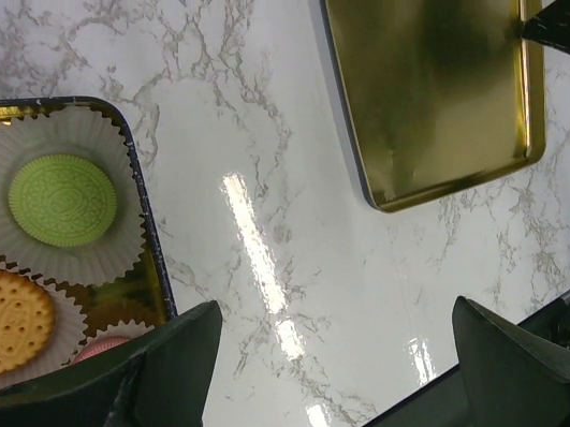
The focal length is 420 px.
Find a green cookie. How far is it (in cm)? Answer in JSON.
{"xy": [61, 199], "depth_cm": 19.8}
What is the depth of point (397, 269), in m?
0.321
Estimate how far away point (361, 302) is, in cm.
31.0
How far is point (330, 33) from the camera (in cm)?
26.3
